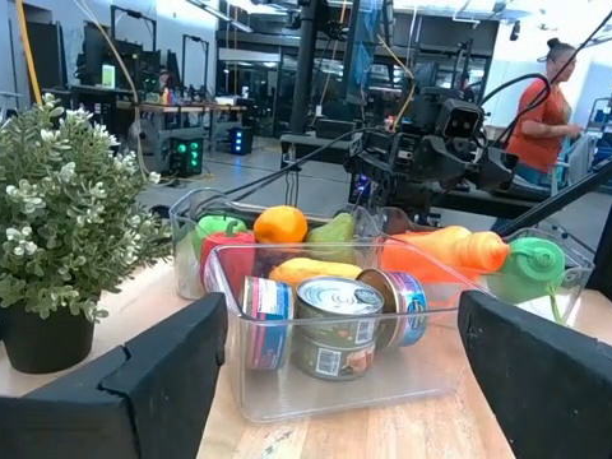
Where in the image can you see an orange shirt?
(536, 124)

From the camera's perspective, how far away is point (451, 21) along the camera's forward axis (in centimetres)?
438.9

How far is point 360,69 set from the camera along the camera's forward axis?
1.324 meters

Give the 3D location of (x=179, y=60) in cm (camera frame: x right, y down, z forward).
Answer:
(-147.5, -196.5, 479.9)

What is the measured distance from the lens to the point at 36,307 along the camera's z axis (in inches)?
11.21

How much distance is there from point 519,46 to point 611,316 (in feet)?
15.263

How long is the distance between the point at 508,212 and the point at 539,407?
46.25 inches

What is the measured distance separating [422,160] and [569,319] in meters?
0.313

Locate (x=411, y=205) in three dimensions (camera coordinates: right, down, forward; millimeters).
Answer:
(181, -41, 713)

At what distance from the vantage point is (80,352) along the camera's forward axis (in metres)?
0.374

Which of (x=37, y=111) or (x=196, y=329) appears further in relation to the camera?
(x=37, y=111)

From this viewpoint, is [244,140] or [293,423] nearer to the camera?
[293,423]

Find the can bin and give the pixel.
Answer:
[328, 333]

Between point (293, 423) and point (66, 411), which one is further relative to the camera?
point (293, 423)

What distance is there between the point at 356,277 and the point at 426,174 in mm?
182

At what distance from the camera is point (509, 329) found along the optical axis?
8.3 centimetres

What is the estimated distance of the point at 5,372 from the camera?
0.353 m

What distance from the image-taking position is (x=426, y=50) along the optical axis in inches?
174.65

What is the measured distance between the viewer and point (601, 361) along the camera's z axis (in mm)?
66
